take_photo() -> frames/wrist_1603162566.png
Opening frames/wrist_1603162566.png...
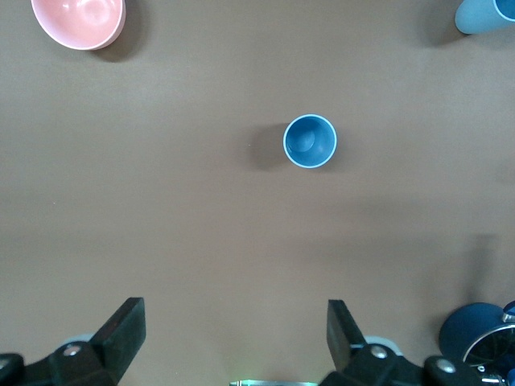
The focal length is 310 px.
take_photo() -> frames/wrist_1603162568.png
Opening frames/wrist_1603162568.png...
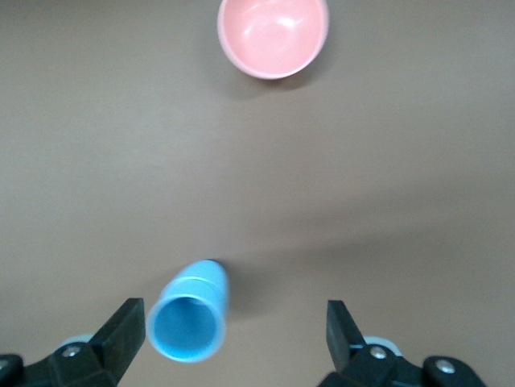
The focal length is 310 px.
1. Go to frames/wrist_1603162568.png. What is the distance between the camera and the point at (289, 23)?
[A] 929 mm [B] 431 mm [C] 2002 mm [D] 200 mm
[B]
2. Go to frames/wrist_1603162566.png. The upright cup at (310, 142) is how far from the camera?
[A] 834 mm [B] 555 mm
[B]
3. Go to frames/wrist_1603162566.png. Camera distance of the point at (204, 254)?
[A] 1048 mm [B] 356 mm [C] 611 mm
[C]
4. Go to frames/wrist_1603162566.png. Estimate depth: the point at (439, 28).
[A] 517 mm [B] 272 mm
[A]
